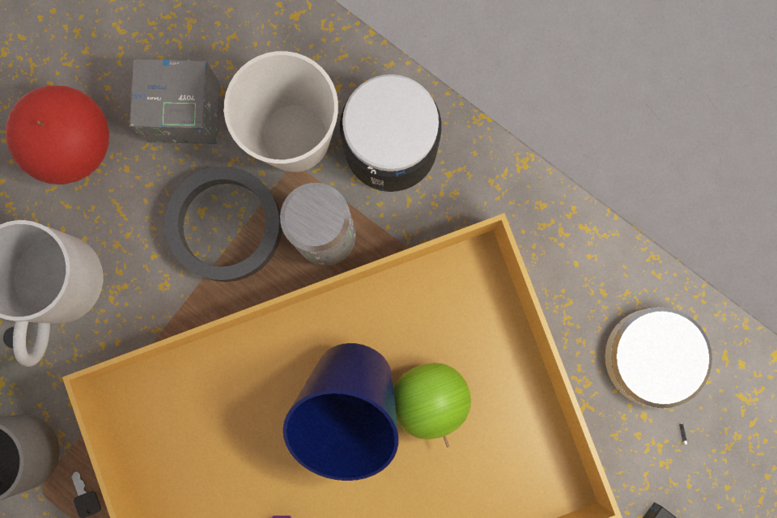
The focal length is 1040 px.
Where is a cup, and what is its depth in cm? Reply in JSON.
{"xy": [282, 110], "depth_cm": 92.6}
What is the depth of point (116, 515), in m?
0.828
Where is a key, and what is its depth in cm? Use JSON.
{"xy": [84, 498], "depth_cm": 89.7}
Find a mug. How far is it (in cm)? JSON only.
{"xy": [43, 281], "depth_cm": 91.4}
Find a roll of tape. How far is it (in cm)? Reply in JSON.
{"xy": [191, 193], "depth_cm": 90.2}
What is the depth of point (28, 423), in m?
0.869
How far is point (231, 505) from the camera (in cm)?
89.7
